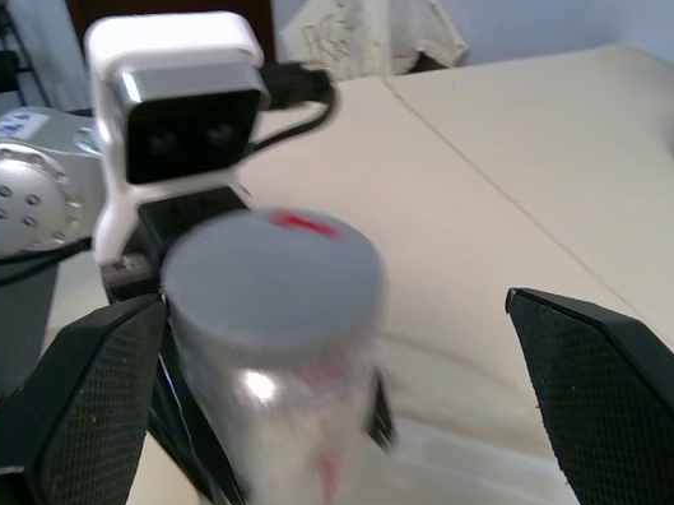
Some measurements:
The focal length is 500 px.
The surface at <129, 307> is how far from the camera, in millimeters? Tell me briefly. From where the picture was taken, the surface at <129, 307> is about 85 mm away.
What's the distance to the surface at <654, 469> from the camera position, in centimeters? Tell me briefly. Measured from the camera, the surface at <654, 469> is 6 cm away.
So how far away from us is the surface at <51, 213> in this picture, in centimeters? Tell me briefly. The distance between the lens and the surface at <51, 213> is 22 cm.
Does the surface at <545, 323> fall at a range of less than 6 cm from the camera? No.
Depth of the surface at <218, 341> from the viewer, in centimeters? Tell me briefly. The surface at <218, 341> lies at roughly 9 cm from the camera.
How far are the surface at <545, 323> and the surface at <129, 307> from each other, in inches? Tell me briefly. A string stretched from the surface at <545, 323> to the surface at <129, 307> would measure 3 in.
